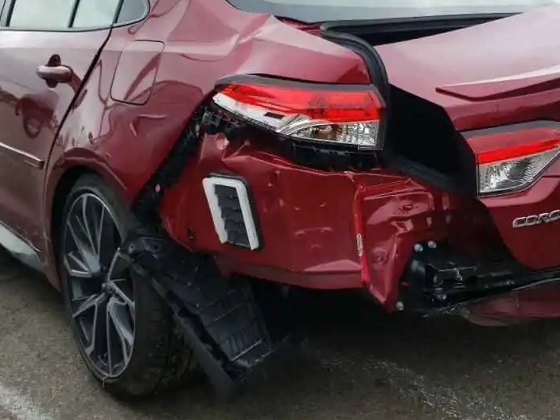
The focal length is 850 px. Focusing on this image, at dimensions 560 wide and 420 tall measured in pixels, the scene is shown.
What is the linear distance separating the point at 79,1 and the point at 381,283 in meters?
1.66

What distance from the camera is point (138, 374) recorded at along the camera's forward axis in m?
2.77

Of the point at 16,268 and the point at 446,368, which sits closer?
the point at 446,368

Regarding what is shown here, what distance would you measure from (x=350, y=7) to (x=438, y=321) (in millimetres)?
1414

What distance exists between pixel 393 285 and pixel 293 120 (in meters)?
0.51

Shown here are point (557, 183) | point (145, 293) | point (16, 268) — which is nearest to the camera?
point (557, 183)

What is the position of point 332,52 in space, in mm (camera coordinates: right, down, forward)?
(133, -400, 2155)

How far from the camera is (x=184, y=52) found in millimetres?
2470

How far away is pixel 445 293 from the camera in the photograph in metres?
2.25

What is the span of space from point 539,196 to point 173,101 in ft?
3.44

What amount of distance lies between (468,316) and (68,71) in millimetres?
1582

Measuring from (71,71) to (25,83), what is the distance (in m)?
0.39

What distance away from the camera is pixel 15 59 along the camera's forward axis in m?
3.37

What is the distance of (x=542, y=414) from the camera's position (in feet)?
8.91

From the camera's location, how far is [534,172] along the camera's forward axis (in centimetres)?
211

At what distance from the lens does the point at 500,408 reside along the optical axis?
2.77 m

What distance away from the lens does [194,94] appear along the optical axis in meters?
2.37

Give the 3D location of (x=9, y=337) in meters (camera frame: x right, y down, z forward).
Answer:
(-1.09, 0.51, 3.51)

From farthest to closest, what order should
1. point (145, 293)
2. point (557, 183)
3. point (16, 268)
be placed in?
point (16, 268)
point (145, 293)
point (557, 183)

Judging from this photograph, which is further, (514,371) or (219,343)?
(514,371)

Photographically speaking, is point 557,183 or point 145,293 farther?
point 145,293

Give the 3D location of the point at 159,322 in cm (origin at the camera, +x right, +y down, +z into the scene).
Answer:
(-37, 35, 268)

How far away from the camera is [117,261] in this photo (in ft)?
9.09
